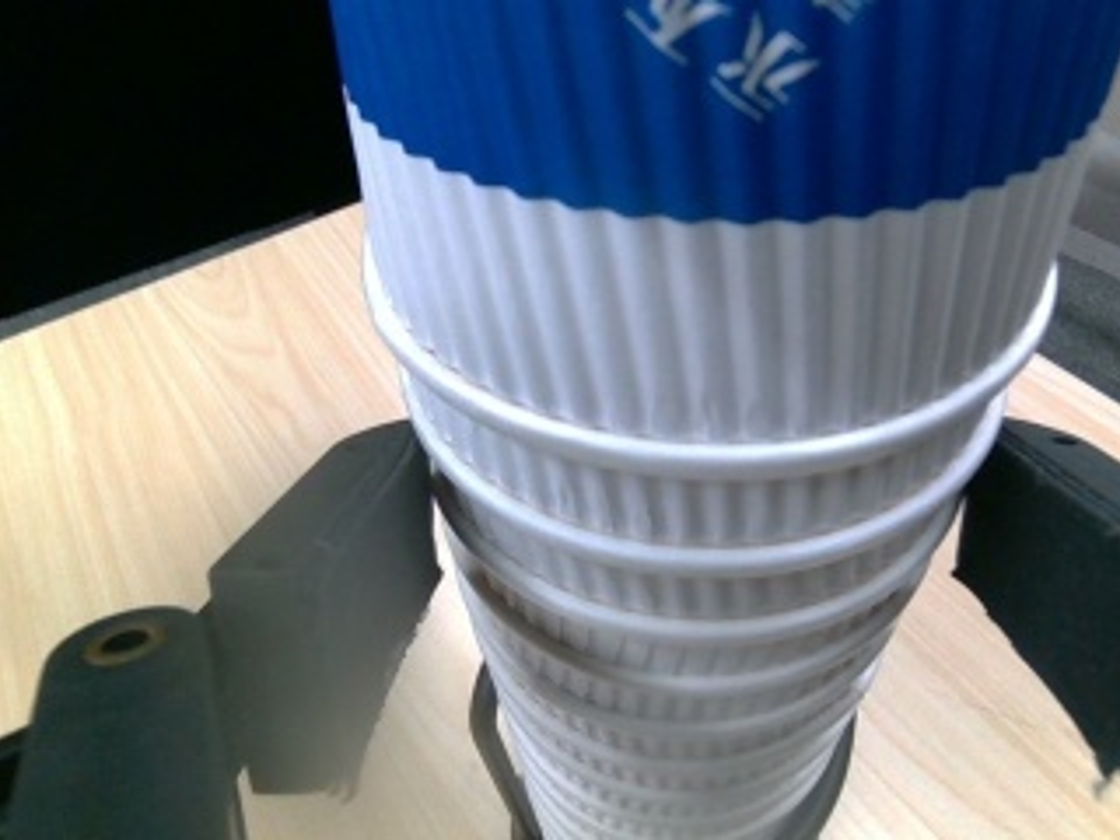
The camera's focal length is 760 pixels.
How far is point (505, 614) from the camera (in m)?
0.088
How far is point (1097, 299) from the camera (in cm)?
144.1
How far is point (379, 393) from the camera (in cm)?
41.9
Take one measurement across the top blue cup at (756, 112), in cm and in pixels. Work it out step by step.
True span ≈ 5.1 cm
Endpoints: (362, 112), (1097, 112)
Span in pixels = 1097 - 362 = 735 px
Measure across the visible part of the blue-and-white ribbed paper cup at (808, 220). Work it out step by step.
True span ≈ 5.5 cm
Endpoints: (369, 220), (1065, 220)
Span in pixels = 1065 - 369 = 696 px
